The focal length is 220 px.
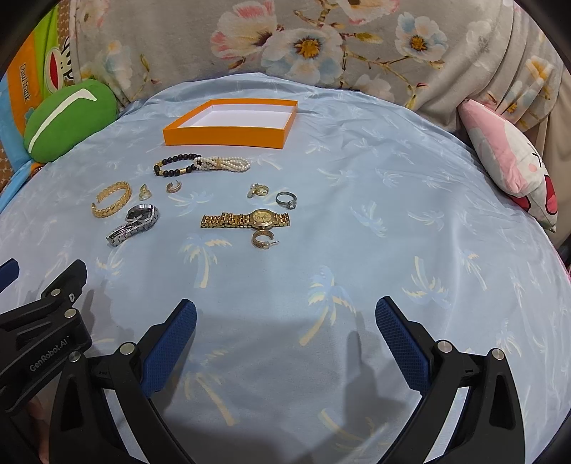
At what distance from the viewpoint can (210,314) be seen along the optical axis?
13.1cm

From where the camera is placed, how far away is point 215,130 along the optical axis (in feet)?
0.954

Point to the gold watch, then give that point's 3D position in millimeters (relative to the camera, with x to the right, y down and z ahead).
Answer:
(246, 218), at (-35, -18, 190)

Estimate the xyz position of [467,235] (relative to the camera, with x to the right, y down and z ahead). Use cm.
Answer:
(22.4, -0.6, 20.6)

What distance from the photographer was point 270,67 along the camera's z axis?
0.472 m

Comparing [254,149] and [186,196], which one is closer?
[186,196]

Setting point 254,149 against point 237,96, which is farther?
point 237,96

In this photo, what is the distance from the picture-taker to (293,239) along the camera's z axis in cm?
18.2

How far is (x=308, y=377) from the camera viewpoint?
10.8cm

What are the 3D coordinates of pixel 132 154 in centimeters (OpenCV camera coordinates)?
(-27.1, -15.1, 29.7)

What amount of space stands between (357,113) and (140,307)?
20.31 inches

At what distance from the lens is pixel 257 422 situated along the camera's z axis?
0.088m

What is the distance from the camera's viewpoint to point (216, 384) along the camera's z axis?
0.331ft

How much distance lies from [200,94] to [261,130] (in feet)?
1.113

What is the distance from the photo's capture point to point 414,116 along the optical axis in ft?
1.603

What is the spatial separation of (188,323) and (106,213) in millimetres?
185

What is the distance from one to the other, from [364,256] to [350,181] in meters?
0.114

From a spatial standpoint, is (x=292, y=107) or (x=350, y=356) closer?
(x=350, y=356)
